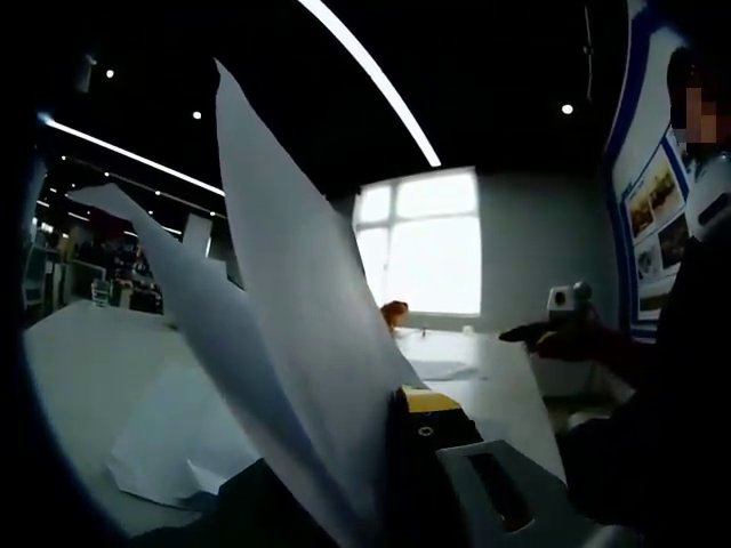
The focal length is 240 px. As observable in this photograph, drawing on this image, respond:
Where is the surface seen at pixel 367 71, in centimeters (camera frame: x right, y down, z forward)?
(-12.9, -147.3, 128.0)

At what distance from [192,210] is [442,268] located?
520.2cm

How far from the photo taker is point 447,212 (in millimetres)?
2694

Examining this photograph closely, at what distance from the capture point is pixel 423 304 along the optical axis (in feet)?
8.63

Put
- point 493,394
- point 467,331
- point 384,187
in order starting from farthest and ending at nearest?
point 384,187, point 467,331, point 493,394

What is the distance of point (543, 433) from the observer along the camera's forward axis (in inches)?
6.91

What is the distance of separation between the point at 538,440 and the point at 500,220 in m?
2.61

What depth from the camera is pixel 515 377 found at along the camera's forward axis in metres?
0.43

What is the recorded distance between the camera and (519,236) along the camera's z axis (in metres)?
2.27

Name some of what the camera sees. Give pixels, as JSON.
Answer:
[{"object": "raised paper", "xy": [286, 343]}]

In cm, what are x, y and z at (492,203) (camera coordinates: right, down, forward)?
(122.6, -80.6, 246.8)

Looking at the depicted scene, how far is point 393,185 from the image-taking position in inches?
123.04

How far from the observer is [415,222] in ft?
9.39

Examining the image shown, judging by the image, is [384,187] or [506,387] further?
[384,187]

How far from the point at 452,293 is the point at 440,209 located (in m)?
1.01

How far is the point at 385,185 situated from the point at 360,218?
1.901 ft

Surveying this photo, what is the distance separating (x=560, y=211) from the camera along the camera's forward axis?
82.31 inches

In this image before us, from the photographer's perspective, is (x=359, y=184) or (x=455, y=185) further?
(x=359, y=184)
